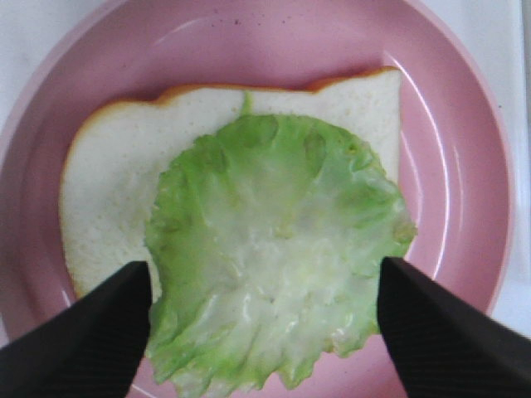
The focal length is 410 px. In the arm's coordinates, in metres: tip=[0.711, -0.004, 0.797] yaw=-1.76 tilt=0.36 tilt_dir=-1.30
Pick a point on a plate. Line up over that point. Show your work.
Plate: at (135, 49)
Where the gripper would land: (234, 250)
Offset right in the picture ~ -0.031 m
Offset up in the picture ~ 0.070 m
Picture right, in the arm's axes = (cos(yaw), sin(yaw)) = (cos(-1.76), sin(-1.76)) = (-0.188, -0.982)
Picture up, in the arm's axes = (-sin(yaw), cos(yaw)) = (0.982, -0.188)
Move = offset right * picture right + offset up * picture up = -0.031 * (-0.188, -0.982) + 0.070 * (0.982, -0.188) = (0.075, 0.017) m
New position = tip + move = (0.711, -0.004) + (0.075, 0.017) = (0.786, 0.013) m
Distance to move = sqrt(0.075**2 + 0.017**2) = 0.077 m
Lined up before moving (within 0.02 m)? 0.077 >= 0.02, so no
